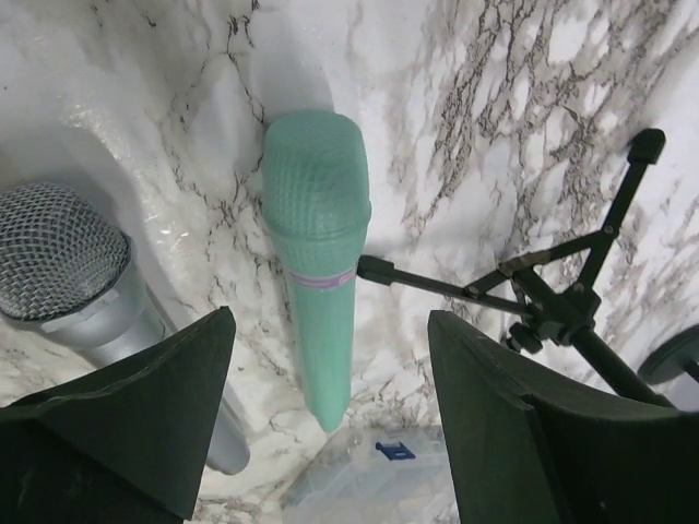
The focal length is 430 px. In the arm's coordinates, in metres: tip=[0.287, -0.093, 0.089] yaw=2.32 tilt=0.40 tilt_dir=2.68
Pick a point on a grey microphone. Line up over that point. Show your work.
Grey microphone: at (71, 283)
Going straight down, the gripper lands at: (303, 257)
Error right in the picture ≈ -0.080 m
Error up in the picture ≈ 0.016 m (measured parallel to the ground, though from here the point appears below the landing spot)
Picture right, in the arm's axes = (cos(yaw), sin(yaw)) = (cos(2.32), sin(2.32)) = (-0.681, 0.732)
Picture up, in the arm's axes = (-sin(yaw), cos(yaw)) = (-0.732, -0.681)
Move = error right × picture right + error up × picture up = -0.080 × (-0.681, 0.732) + 0.016 × (-0.732, -0.681) = (0.043, -0.069) m
New position = tip + move = (0.287, -0.093) + (0.043, -0.069) = (0.330, -0.162) m
Length of the move = √(0.043² + (-0.069)²) = 0.081 m
Already lined up (within 0.02 m)? 0.081 ≥ 0.02, so no
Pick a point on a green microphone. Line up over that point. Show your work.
Green microphone: at (317, 207)
Going straight down, the gripper lands at: (303, 257)
Error right in the picture ≈ 0.006 m
Error up in the picture ≈ 0.023 m
Picture right, in the arm's axes = (cos(yaw), sin(yaw)) = (cos(2.32), sin(2.32)) = (-0.681, 0.732)
Picture up, in the arm's axes = (-sin(yaw), cos(yaw)) = (-0.732, -0.681)
Move = error right × picture right + error up × picture up = 0.006 × (-0.681, 0.732) + 0.023 × (-0.732, -0.681) = (-0.021, -0.011) m
New position = tip + move = (0.287, -0.093) + (-0.021, -0.011) = (0.266, -0.104) m
Length of the move = √((-0.021)² + (-0.011)²) = 0.024 m
Already lined up (within 0.02 m)? 0.024 ≥ 0.02, so no
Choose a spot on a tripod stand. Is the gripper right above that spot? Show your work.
Tripod stand: at (559, 317)
Going straight down, the gripper lands at: (303, 257)
Error right in the picture ≈ 0.136 m
Error up in the picture ≈ -0.068 m
Picture right, in the arm's axes = (cos(yaw), sin(yaw)) = (cos(2.32), sin(2.32)) = (-0.681, 0.732)
Picture up, in the arm's axes = (-sin(yaw), cos(yaw)) = (-0.732, -0.681)
Move = error right × picture right + error up × picture up = 0.136 × (-0.681, 0.732) + (-0.068) × (-0.732, -0.681) = (-0.043, 0.146) m
New position = tip + move = (0.287, -0.093) + (-0.043, 0.146) = (0.244, 0.053) m
Length of the move = √((-0.043)² + 0.146²) = 0.152 m
Lined up (within 0.02 m)? 0.152 ≥ 0.02, so no
